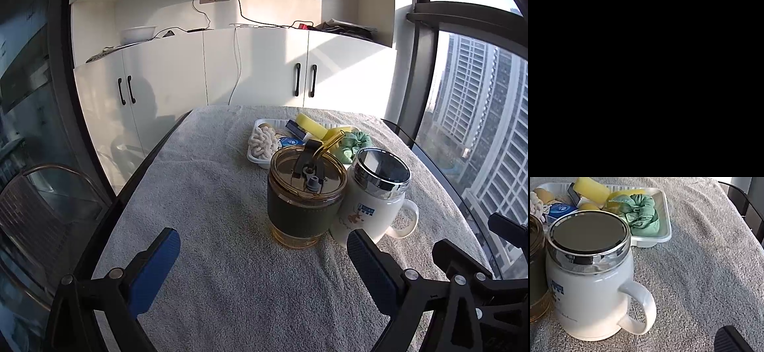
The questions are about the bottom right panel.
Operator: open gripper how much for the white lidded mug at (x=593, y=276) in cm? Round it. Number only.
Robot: 8
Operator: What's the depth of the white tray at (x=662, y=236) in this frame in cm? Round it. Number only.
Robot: 38
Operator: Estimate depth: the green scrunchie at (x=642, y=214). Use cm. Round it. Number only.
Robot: 37
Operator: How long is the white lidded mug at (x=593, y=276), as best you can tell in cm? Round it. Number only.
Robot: 14
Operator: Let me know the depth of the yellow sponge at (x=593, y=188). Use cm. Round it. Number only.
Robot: 45
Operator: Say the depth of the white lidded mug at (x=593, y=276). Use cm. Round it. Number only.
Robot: 21
